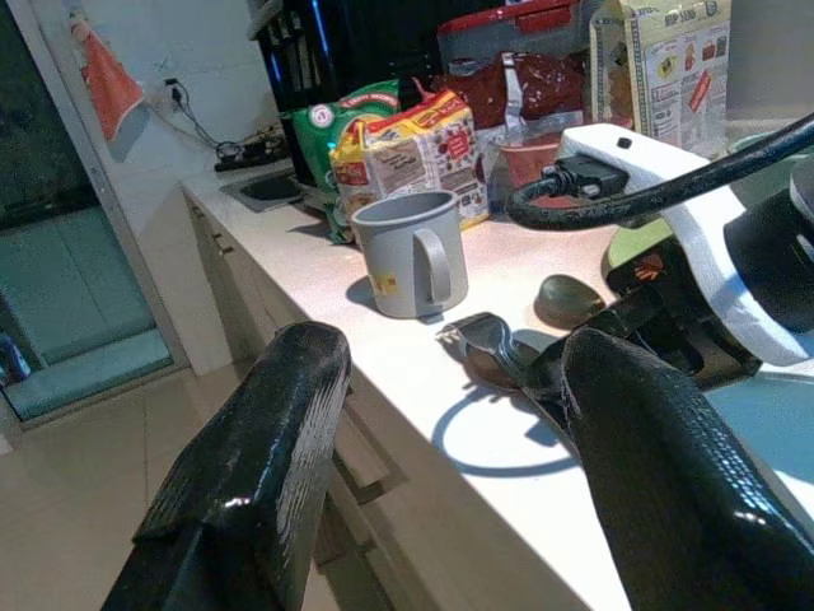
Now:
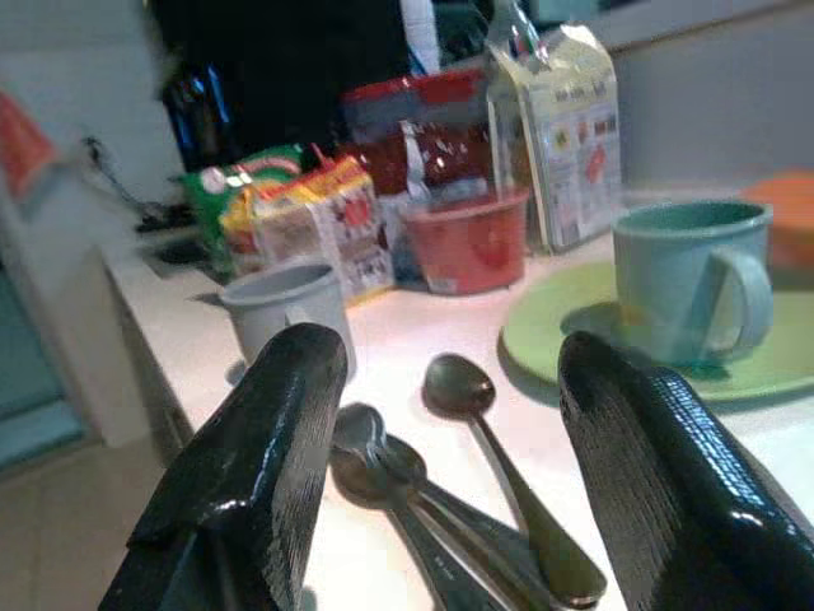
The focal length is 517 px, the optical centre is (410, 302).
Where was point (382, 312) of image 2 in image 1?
[481, 240]
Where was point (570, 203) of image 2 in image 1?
[670, 133]
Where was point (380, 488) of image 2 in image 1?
[517, 380]
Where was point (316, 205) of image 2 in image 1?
[421, 137]
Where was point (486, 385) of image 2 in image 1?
[597, 300]
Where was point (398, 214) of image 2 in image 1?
[496, 146]
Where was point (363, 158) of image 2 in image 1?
[460, 91]
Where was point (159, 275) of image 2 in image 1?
[253, 210]
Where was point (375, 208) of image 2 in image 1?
[474, 140]
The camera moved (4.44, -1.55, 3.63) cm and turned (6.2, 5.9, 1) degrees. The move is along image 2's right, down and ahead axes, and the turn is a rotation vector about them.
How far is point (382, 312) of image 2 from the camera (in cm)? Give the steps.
In image 1: (481, 240)
Lens distortion: small
Without the rotation = (481, 240) rotated by (-6.2, -5.9, -1) degrees = (426, 296)
Parallax in x = 426 - 382 = 44 px
Pixels from centre = 426 - 410 = 16 px
Depth = (focal length * move right - pixels from centre * move ahead) / parallax = (517 * 4.44 - 16 * 3.63) / 44 = (2295.48 - 58.08) / 44 = 2237.4 / 44 = 50.9 cm
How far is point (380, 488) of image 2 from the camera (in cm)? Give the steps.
In image 1: (517, 380)
Lens distortion: small
Without the rotation = (517, 380) rotated by (-6.2, -5.9, -1) degrees = (466, 435)
Parallax in x = 466 - 380 = 86 px
Pixels from centre = 466 - 410 = 56 px
Depth = (focal length * move right - pixels from centre * move ahead) / parallax = (517 * 4.44 - 56 * 3.63) / 86 = (2295.48 - 203.28) / 86 = 2092.2 / 86 = 24.3 cm
